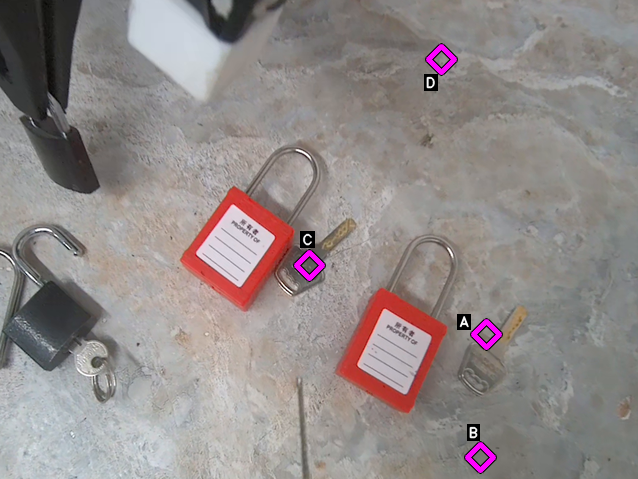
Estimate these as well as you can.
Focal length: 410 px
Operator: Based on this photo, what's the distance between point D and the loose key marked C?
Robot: 5.8 inches
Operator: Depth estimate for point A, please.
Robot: 8.9 inches
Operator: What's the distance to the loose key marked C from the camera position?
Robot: 8.8 inches
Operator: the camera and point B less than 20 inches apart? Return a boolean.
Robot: true
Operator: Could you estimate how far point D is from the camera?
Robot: 10.8 inches
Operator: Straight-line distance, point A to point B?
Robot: 2.4 inches
